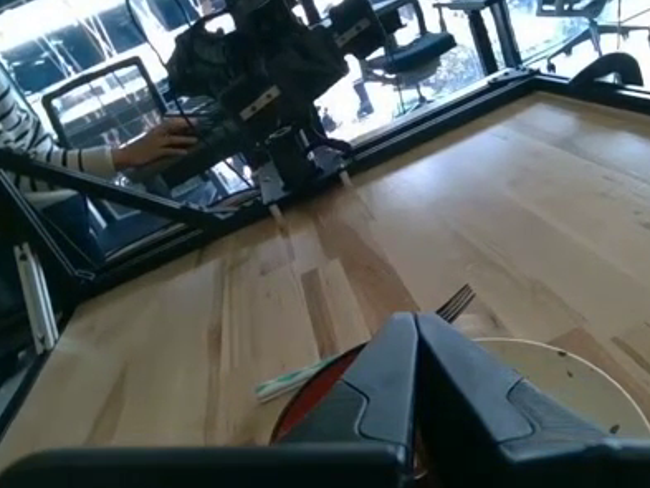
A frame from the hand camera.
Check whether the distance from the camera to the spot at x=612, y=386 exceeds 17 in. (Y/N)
N
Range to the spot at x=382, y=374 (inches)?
The spot at x=382, y=374 lies at roughly 3.0 in from the camera.
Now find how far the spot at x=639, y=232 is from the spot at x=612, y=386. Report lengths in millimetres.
Straight-line distance, the spot at x=612, y=386 to the spot at x=639, y=232: 164 mm.
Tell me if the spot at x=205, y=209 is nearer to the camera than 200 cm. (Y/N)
Y
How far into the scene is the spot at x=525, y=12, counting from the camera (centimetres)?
From the lens, the spot at x=525, y=12 is about 340.2 cm away.
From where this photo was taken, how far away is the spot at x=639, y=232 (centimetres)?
The range from the camera to the spot at x=639, y=232 is 38.8 cm.
